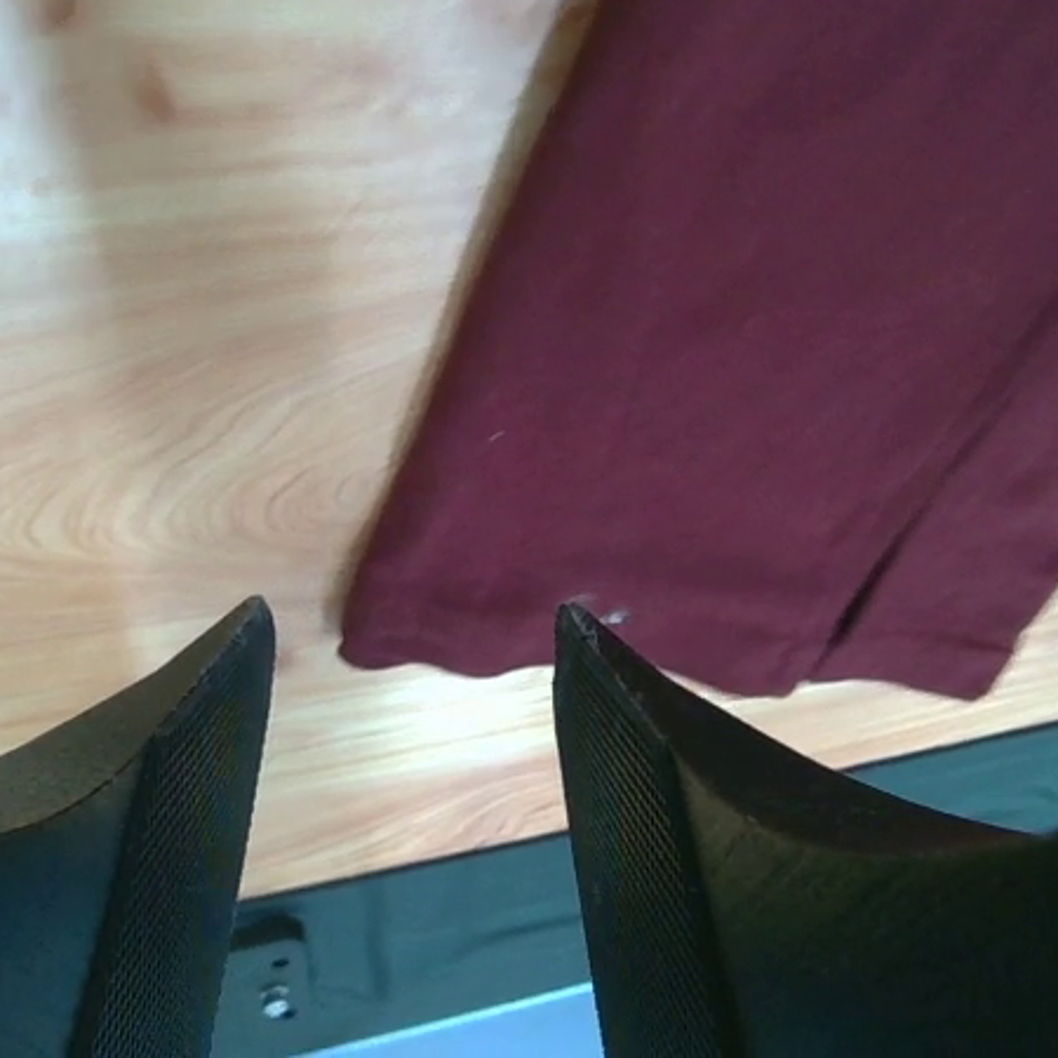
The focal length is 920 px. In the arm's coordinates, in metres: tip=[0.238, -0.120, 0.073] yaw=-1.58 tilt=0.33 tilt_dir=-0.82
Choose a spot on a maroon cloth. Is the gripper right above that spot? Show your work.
Maroon cloth: at (795, 389)
Where the gripper would land: (339, 413)
Error right in the image ≈ 0.113 m
Error up in the image ≈ -0.007 m (as if seen from straight overhead; perspective puts the point's pixel above the landing spot)
Image right, in the arm's axes = (cos(yaw), sin(yaw)) = (cos(-1.58), sin(-1.58)) = (-0.009, -1.000)
Image up, in the arm's axes = (-sin(yaw), cos(yaw)) = (1.000, -0.009)
Move = error right × image right + error up × image up = 0.113 × (-0.009, -1.000) + (-0.007) × (1.000, -0.009) = (-0.008, -0.113) m
Target = tip + move = (0.238, -0.120) + (-0.008, -0.113) = (0.230, -0.233) m
Length of the move = √((-0.008)² + (-0.113)²) = 0.113 m
Lined up (within 0.02 m)? 0.113 ≥ 0.02, so no
